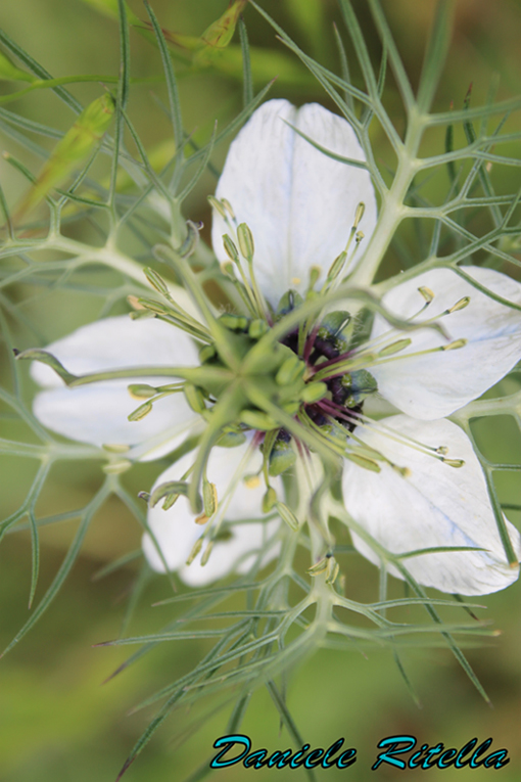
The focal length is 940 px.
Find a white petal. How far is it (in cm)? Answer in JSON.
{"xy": [293, 192], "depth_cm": 8.1}
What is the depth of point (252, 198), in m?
0.081
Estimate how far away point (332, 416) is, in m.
0.082
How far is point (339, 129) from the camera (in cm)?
7.9
